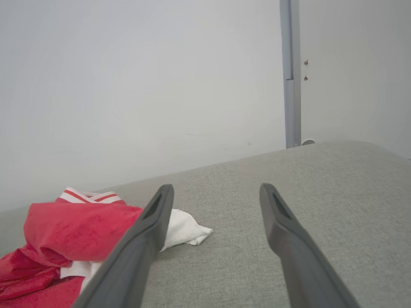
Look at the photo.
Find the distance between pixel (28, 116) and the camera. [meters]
It's 0.482 meters away.

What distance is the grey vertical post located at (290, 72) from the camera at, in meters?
0.561 meters.

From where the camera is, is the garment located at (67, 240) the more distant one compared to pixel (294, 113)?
No

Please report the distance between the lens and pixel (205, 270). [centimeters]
It's roughly 21.0 centimeters from the lens.

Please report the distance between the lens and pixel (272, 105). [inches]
About 20.8 inches from the camera.

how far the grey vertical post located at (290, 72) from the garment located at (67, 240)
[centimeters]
Roughly 59.1 centimeters in a straight line.

